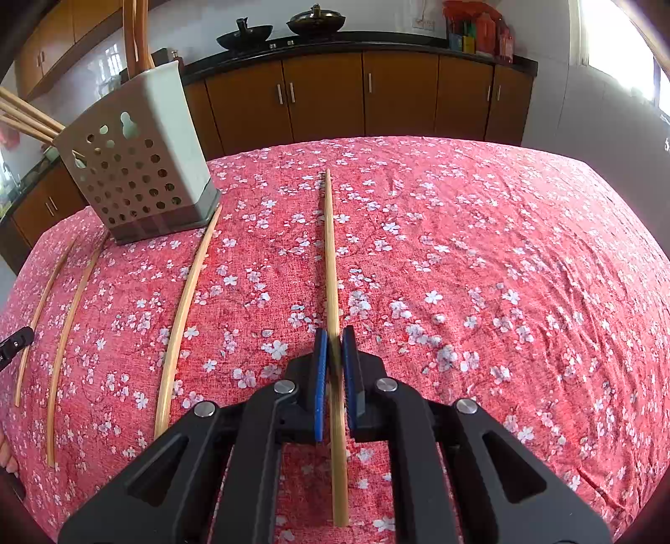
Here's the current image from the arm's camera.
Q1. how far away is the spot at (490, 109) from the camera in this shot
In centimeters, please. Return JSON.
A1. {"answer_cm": 109.3}

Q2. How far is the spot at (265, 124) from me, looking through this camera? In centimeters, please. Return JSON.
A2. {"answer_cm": 108.6}

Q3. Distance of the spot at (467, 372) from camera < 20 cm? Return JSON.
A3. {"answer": true}

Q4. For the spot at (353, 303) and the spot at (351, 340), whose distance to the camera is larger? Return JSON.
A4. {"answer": "spot at (353, 303)"}

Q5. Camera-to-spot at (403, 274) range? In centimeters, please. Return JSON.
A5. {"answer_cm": 15.1}

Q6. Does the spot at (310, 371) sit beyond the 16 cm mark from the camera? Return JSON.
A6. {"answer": false}

